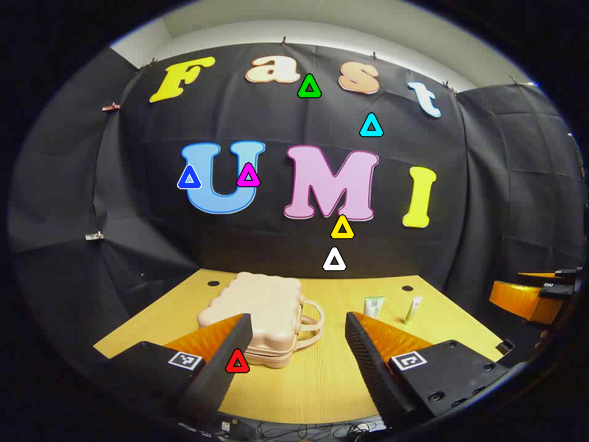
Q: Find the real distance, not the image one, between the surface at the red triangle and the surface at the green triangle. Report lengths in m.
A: Roughly 0.866 m.
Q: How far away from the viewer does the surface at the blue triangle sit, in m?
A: Estimated at 0.674 m.
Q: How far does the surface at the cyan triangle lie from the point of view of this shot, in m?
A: It's 0.631 m away.
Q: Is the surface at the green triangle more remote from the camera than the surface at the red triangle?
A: yes
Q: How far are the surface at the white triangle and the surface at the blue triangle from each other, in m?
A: approx 0.694 m
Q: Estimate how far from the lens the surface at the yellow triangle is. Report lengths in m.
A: Depth: 0.740 m.
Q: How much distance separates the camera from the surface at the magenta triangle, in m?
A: Roughly 0.684 m from the viewpoint.
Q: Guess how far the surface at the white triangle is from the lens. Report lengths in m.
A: Roughly 0.776 m.
